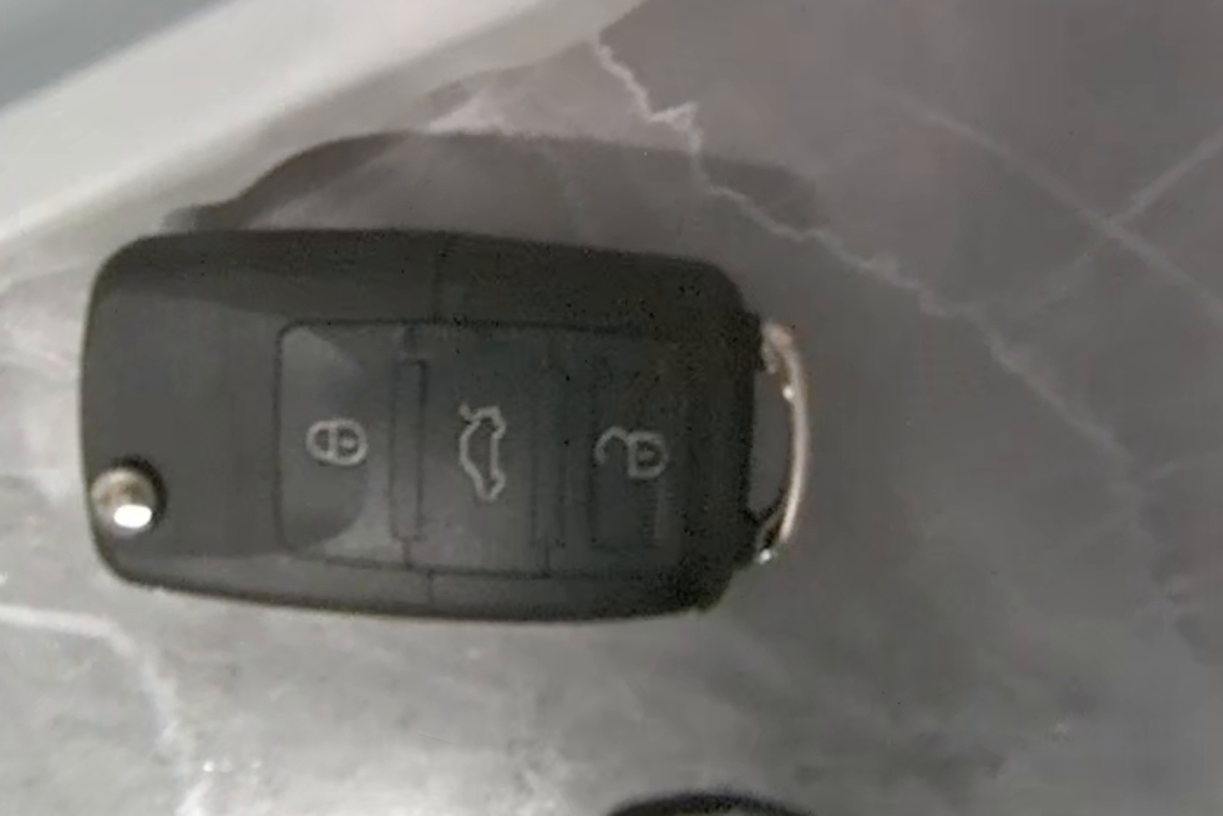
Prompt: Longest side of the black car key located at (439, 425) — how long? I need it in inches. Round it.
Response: 3 inches

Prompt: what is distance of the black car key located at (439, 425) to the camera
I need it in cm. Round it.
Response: 11 centimeters

